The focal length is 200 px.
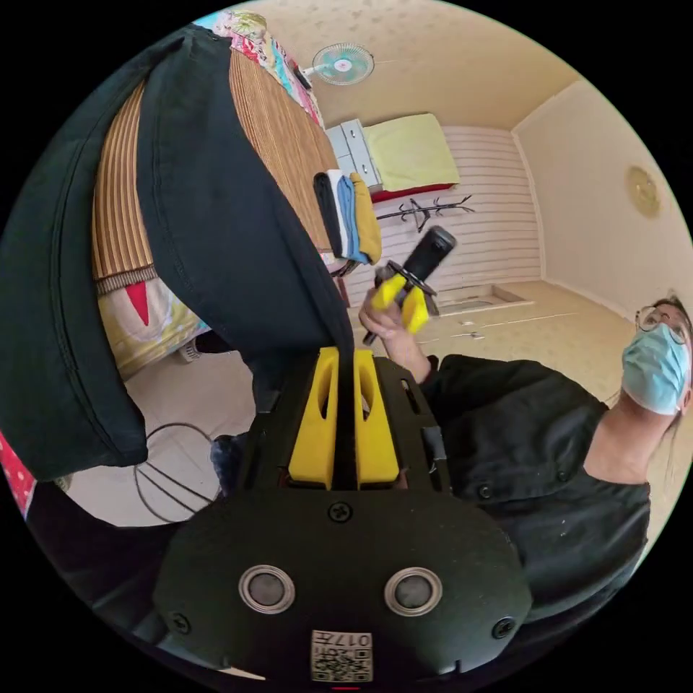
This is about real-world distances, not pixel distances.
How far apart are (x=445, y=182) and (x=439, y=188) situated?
6.64 inches

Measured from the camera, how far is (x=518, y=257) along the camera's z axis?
2020 mm

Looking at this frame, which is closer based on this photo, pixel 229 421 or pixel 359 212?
pixel 359 212

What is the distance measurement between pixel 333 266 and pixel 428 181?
6.465 feet

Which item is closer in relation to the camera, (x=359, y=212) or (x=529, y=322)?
(x=359, y=212)

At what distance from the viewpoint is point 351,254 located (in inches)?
29.19

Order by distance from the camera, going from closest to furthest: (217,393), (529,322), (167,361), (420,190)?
(167,361), (217,393), (529,322), (420,190)

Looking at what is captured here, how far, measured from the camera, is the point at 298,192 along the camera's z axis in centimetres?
47.2

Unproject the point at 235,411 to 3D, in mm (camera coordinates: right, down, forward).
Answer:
(-623, 302, 983)

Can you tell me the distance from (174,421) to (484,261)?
10.791 ft

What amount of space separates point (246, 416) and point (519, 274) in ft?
11.380

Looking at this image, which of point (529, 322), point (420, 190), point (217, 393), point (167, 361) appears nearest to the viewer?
point (167, 361)

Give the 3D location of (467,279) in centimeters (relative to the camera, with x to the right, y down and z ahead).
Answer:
(154.6, -100.6, 231.9)

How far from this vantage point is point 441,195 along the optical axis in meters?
1.870

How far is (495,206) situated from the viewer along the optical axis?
1.797 meters

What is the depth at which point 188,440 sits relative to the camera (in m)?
0.692

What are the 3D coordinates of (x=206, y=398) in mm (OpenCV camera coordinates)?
(-680, 201, 809)

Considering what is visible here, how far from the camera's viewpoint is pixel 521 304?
1510mm

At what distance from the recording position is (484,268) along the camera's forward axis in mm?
2210

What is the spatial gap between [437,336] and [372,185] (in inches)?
65.57

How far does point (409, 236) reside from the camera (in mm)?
2192

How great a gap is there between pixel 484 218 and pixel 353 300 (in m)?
2.173

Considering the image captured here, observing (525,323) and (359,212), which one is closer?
(359,212)
